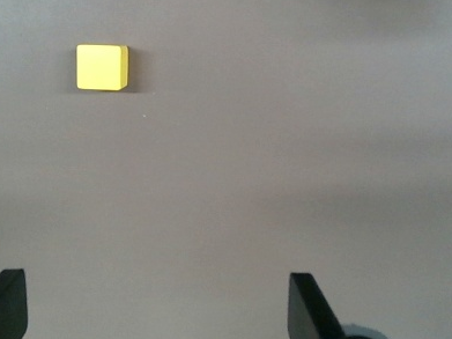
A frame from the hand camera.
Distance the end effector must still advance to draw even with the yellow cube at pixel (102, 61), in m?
It's 0.346 meters.
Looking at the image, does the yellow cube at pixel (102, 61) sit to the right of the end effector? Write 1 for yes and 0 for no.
0
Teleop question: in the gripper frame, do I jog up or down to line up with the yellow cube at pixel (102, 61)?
You'd move up.
